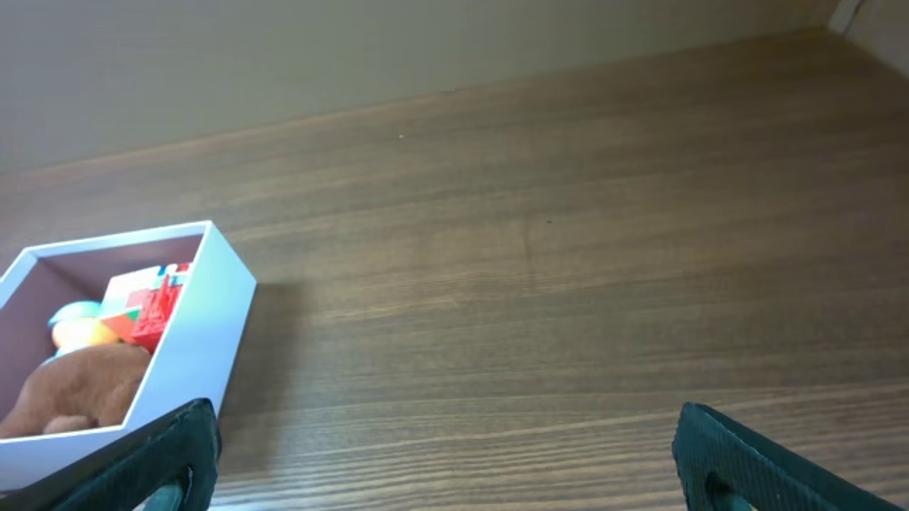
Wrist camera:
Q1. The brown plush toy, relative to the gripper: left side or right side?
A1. left

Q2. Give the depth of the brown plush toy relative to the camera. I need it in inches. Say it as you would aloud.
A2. fourteen inches

